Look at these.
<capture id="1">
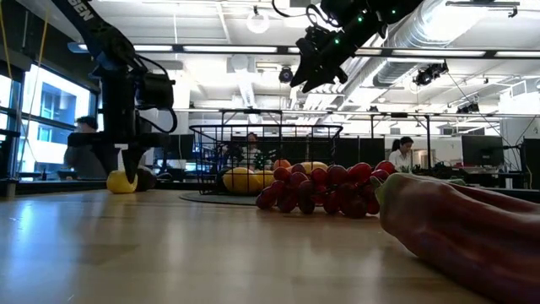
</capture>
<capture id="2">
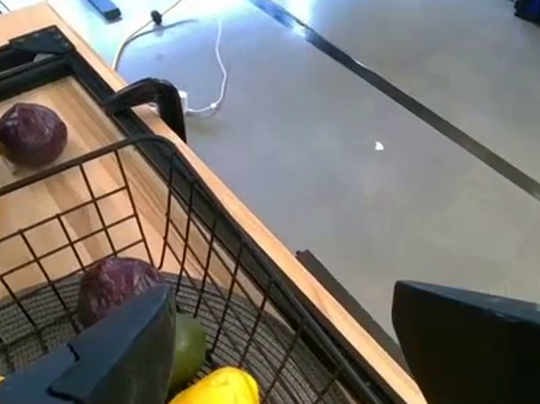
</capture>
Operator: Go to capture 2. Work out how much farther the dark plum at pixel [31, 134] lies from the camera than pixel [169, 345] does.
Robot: 13.3 inches
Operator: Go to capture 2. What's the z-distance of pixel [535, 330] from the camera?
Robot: 2.6 inches
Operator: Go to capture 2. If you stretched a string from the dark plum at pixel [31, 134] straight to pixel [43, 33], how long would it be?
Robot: 8.4 inches
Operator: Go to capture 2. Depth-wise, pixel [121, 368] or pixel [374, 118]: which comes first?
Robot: Pixel [121, 368]
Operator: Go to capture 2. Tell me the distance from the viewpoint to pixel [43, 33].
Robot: 22.6 inches
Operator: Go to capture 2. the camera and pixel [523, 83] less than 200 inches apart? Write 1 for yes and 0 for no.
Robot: 1
